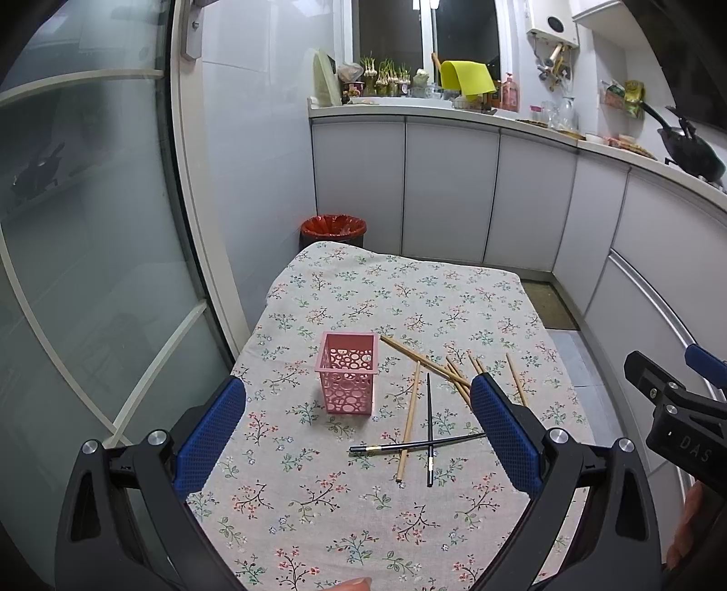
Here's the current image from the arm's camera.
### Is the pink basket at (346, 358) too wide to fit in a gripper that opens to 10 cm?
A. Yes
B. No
B.

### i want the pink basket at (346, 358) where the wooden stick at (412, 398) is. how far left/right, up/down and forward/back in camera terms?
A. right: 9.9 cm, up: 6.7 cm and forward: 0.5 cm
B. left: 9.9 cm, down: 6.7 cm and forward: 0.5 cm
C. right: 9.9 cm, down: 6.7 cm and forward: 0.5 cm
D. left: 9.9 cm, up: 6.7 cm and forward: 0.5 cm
C.

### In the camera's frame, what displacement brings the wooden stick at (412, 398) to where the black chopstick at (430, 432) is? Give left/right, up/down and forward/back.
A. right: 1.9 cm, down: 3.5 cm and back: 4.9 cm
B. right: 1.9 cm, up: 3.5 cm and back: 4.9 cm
A.

